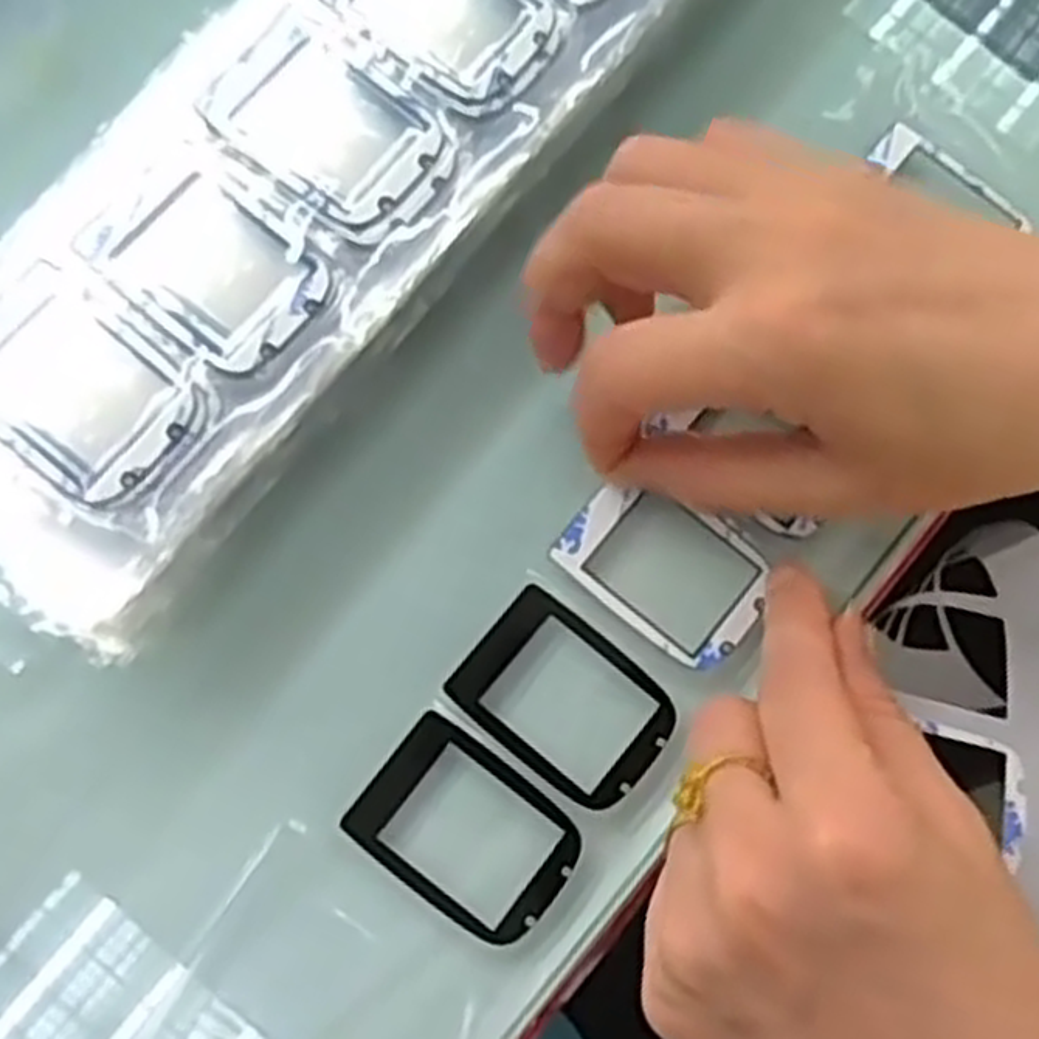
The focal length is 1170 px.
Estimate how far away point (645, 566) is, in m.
0.294
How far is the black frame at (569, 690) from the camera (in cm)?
28.6
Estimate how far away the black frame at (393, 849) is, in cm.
27.9
